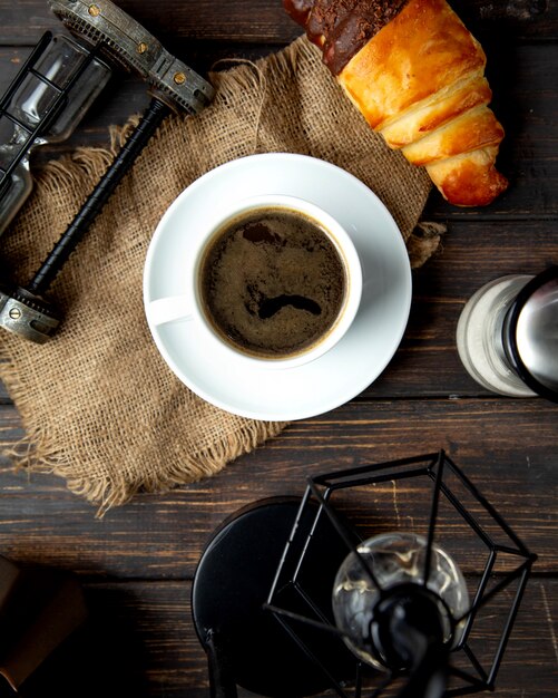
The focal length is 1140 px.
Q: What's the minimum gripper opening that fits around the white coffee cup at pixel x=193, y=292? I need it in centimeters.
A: About 8.9 cm.
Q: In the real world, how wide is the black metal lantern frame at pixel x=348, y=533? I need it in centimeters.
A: About 13.0 cm.
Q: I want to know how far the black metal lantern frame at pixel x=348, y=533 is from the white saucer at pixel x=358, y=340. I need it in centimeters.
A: About 10.8 cm.
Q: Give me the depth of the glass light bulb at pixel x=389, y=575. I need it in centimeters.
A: About 55.3 cm.
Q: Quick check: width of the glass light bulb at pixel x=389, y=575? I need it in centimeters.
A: About 6.4 cm.
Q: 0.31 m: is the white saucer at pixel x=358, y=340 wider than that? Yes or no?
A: No.
